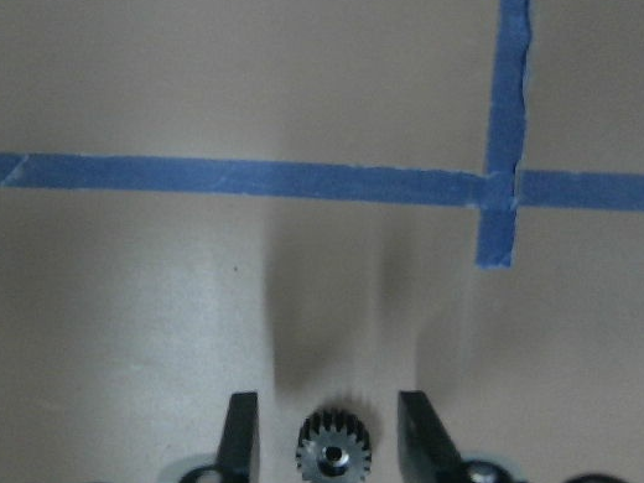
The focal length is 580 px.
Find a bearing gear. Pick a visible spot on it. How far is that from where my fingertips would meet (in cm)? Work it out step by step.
Where the fingertips would meet: pixel (327, 426), depth ≈ 16.0 cm
Bearing gear: pixel (333, 451), depth ≈ 16.9 cm
Forward = object depth − fingertip depth = 16.9 − 16.0 = 0.9 cm
Right of the fingertips ≈ 0.3 cm
Down from the fingertips ≈ 1.0 cm
Total distance = √(forward² + right² + down²) = √(0.9² + 0.3² + 1.0²) = 1.4 cm
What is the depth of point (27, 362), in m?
0.180
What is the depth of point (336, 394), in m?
0.172
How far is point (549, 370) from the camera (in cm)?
16.5
